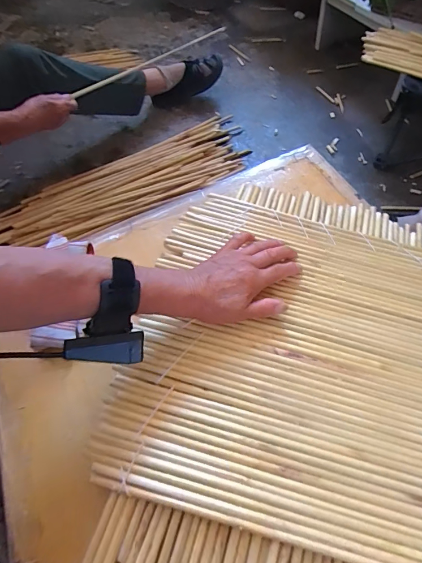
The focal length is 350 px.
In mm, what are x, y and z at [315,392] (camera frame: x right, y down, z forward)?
(118, 116, 402)

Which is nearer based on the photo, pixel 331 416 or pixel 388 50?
pixel 331 416

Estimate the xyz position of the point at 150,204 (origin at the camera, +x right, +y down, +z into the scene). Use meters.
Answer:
(-0.136, -0.193, 0.848)

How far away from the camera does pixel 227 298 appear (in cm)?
40.7

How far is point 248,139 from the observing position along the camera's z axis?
2.980 ft

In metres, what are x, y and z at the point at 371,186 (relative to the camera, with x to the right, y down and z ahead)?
(0.404, -0.240, 0.799)

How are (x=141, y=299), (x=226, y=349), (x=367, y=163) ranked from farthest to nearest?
(x=367, y=163), (x=226, y=349), (x=141, y=299)

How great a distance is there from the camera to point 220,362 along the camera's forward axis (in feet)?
1.390

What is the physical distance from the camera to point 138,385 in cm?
42.4

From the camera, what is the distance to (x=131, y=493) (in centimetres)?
38.6

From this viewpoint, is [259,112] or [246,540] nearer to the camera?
[246,540]

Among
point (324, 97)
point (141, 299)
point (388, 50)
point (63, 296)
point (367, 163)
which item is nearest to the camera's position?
point (63, 296)

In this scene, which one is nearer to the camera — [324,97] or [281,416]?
[281,416]

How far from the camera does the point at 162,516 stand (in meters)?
0.382

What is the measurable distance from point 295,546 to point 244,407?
12.0 centimetres

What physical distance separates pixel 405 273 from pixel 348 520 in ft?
0.891

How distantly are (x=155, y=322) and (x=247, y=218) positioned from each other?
18.5 centimetres

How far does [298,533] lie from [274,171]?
1.505 feet

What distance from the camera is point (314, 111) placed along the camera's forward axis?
3.040 feet

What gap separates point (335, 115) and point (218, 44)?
0.543 m

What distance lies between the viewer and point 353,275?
1.468 feet

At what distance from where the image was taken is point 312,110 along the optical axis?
0.931 meters

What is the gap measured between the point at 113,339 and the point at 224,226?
213 millimetres
